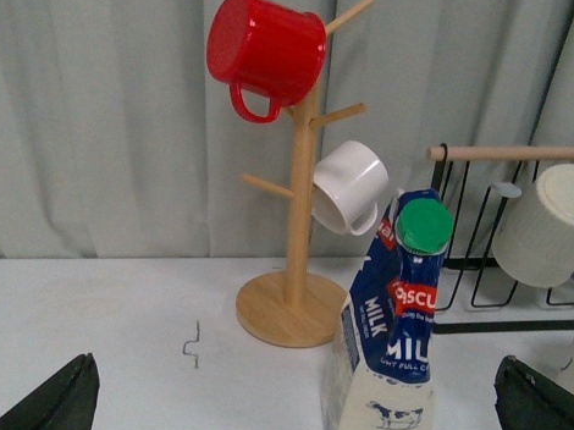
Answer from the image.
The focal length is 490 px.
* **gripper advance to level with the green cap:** 16.7 centimeters.
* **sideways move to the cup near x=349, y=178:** Right 9.1 centimeters.
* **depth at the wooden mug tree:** 51.4 centimeters.
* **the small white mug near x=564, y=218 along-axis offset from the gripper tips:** 28.8 centimeters.
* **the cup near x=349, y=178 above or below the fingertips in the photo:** Above.
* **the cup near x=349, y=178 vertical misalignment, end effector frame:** Down 9.4 centimeters.
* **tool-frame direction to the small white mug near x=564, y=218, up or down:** Down.
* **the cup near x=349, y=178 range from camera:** 45.1 centimeters.
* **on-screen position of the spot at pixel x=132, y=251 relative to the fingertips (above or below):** Above.
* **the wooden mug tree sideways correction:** Right 4.1 centimeters.
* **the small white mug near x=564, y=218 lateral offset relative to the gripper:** Right 26.0 centimeters.
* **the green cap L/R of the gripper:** Right.
